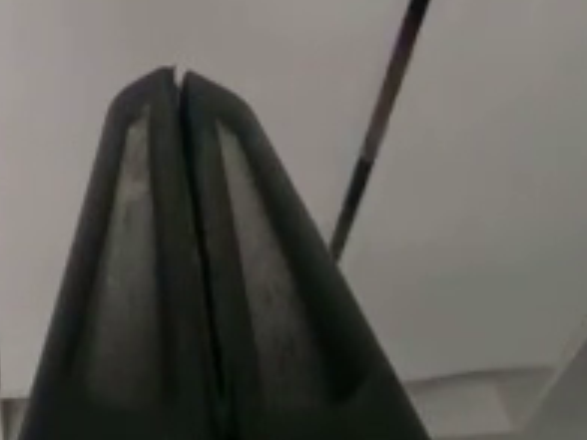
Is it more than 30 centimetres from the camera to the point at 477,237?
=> Yes.
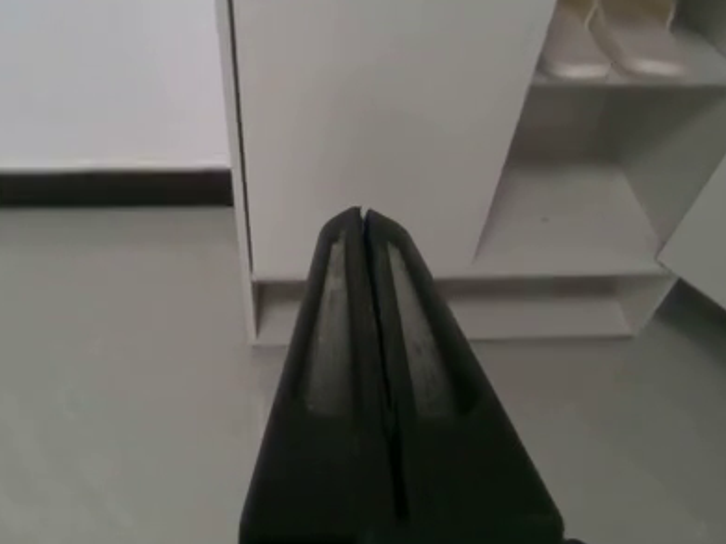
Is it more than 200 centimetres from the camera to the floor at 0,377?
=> No.
